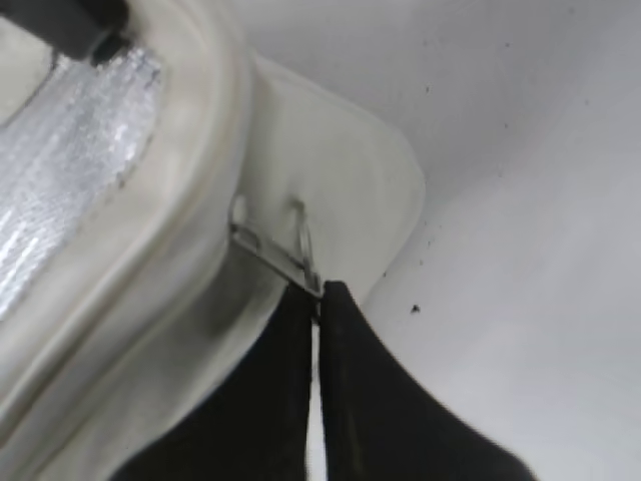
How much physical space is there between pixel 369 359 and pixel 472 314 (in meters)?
0.119

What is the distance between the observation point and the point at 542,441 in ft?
0.599

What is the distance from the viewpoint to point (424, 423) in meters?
0.066

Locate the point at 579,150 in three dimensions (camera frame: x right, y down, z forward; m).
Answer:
(0.092, -0.026, 0.179)

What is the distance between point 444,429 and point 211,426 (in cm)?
3.1

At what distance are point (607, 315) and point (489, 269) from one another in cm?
4.2

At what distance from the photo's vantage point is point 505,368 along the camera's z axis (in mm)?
187

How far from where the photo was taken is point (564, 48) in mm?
181

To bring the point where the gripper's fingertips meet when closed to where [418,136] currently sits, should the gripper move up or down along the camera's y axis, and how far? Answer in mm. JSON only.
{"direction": "up", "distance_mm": 60}

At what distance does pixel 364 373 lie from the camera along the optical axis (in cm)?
8.0

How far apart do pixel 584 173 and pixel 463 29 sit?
7.2 centimetres

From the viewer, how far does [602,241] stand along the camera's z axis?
0.176 metres

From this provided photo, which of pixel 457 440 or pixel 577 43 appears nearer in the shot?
pixel 457 440

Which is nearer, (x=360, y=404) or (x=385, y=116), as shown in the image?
(x=360, y=404)

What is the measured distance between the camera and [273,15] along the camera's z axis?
0.225m

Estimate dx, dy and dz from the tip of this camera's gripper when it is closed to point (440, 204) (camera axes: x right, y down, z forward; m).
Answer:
(0.048, -0.032, 0.075)

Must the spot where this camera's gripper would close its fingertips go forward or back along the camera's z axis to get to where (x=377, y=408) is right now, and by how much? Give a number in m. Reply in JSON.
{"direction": "back", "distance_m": 0.051}

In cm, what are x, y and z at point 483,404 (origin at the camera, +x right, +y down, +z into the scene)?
(6.2, 7.0, 19.0)

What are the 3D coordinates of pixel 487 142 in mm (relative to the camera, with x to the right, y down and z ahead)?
(63, -31, 190)

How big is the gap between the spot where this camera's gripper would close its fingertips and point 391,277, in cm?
8.7

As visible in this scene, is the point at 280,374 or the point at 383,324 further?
the point at 383,324

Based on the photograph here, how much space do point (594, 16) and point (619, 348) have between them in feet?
0.387

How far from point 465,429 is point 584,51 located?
0.162 m

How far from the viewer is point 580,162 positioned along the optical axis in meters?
0.179

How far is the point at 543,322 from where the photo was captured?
0.599 ft
